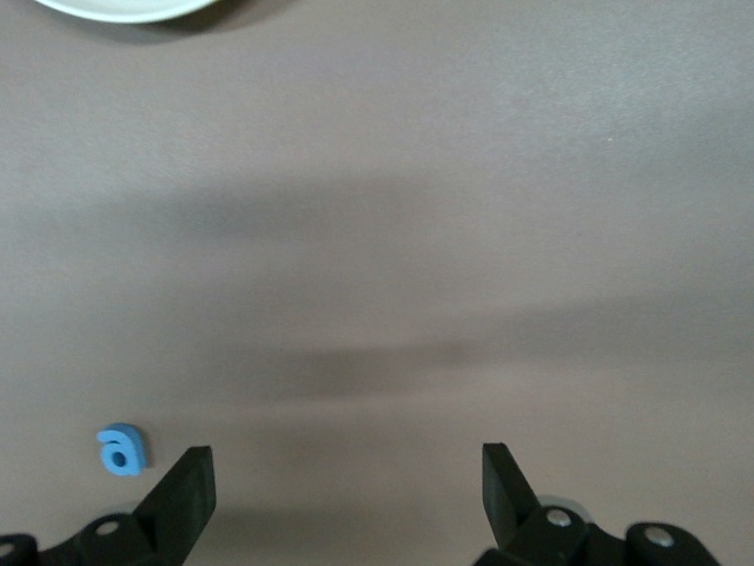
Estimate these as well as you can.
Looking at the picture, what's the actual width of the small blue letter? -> 2.7 cm
